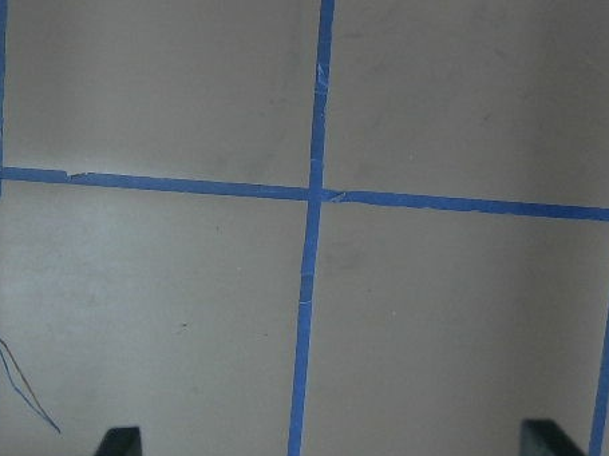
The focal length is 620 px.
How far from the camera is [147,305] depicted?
486 millimetres

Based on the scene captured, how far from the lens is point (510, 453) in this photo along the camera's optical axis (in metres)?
0.507

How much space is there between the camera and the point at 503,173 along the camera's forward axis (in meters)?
0.477

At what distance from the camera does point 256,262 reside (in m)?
0.483

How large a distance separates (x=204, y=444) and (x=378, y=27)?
35.3 cm

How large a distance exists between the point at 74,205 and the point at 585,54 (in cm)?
40.2

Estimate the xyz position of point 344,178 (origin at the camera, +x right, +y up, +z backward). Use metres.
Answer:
(0.030, 0.038, -0.475)

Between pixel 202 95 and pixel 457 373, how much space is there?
0.293 metres

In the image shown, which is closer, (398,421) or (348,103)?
(348,103)

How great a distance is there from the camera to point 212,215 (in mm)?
477

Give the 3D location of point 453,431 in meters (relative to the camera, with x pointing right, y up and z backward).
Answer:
(0.118, -0.162, -0.504)

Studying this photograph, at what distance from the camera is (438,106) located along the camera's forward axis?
1.540 feet

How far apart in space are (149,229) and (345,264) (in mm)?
155

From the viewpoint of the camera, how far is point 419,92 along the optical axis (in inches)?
18.42

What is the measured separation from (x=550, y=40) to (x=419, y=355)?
0.845 feet

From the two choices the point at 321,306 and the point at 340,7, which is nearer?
the point at 340,7

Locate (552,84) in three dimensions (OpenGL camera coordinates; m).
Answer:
(0.184, 0.107, -0.469)

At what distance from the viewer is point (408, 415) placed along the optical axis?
1.646 feet

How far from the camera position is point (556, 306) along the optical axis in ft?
1.613

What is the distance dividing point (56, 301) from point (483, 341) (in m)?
0.336

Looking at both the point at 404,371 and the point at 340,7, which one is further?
the point at 404,371
